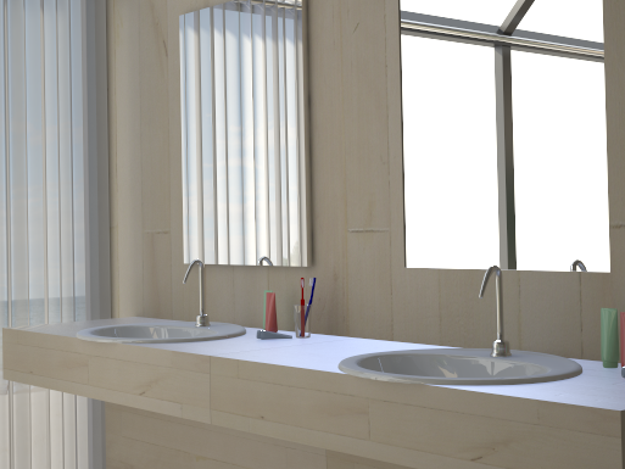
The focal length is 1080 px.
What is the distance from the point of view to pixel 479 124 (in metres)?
2.79

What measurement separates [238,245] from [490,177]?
1.04 metres

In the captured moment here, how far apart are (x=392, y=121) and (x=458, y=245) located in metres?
0.41

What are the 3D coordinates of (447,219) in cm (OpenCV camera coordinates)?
(36, -4, 288)

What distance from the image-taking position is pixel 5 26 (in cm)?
379

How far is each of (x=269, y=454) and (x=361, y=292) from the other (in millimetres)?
570

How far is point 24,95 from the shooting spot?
3807 millimetres

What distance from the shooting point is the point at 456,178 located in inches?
112

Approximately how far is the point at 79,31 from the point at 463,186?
5.97 ft

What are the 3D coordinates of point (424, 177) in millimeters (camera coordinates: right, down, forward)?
(305, -156, 2937)

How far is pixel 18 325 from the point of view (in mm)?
3843

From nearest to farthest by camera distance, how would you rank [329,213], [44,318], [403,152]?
1. [403,152]
2. [329,213]
3. [44,318]

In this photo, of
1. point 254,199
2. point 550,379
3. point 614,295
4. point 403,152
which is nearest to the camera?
point 550,379

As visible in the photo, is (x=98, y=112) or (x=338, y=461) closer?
(x=338, y=461)

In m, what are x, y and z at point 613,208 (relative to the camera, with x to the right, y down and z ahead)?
(0.69, -0.06, 2.50)

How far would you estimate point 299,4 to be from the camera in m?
3.27

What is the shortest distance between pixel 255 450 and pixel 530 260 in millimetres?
1114

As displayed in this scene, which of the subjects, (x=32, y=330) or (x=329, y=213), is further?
(x=32, y=330)

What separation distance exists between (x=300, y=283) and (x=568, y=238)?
99 cm

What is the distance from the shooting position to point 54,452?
393 cm

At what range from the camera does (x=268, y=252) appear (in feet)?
11.2

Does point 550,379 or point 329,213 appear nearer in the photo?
point 550,379

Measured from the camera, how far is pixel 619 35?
247 centimetres
